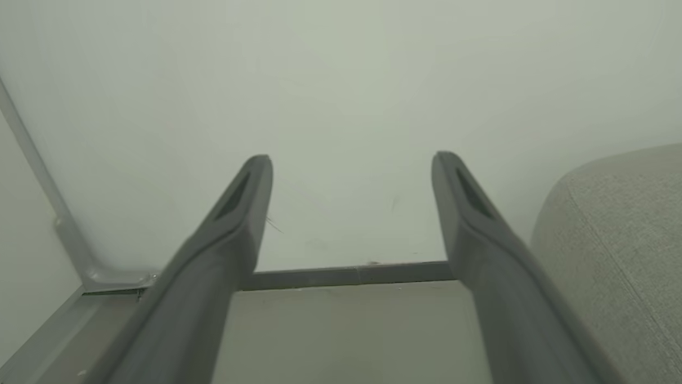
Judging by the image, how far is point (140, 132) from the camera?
0.790 meters

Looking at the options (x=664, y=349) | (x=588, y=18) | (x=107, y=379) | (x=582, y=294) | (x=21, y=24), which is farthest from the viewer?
(x=21, y=24)

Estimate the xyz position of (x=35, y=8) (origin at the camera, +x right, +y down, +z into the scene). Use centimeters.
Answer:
(-54.4, -32.7, 69.8)

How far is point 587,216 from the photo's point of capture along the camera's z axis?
1.333 feet

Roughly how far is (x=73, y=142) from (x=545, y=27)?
2.931 feet

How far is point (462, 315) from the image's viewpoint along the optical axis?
0.760 meters

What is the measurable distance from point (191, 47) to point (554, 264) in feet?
2.074

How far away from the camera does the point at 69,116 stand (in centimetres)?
80.0

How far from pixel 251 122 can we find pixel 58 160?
0.470m

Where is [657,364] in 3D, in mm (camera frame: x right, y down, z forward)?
(212, 116, 272)

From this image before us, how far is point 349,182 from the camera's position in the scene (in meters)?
0.769

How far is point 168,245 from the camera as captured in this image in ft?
3.053

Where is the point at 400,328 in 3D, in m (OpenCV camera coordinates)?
(0.112, 0.253, 0.765)

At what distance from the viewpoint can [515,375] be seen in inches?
2.62

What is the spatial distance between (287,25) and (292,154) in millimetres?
227

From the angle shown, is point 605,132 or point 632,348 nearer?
point 632,348

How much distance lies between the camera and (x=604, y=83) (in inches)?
23.60

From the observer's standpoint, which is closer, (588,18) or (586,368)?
(586,368)

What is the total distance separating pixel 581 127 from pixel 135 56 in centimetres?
75.7

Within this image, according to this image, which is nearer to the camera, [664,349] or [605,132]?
[664,349]

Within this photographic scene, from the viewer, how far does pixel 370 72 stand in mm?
653

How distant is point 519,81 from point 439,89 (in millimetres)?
118

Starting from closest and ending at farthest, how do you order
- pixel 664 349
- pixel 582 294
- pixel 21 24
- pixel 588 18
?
pixel 664 349
pixel 582 294
pixel 588 18
pixel 21 24
